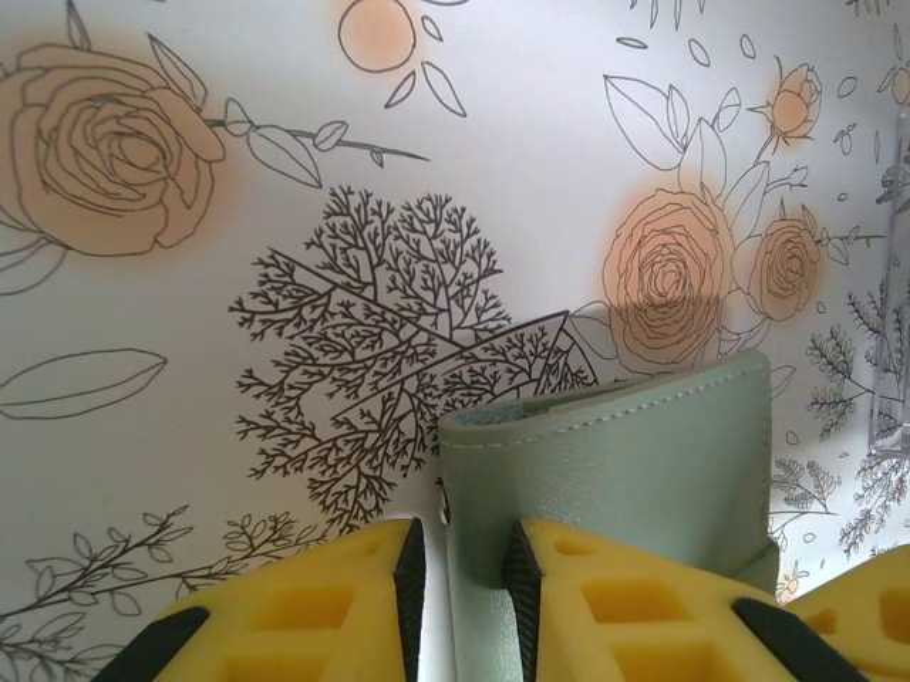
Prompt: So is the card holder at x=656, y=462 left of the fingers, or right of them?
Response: right

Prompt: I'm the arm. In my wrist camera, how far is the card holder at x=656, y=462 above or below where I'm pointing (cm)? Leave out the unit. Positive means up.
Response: 0.7

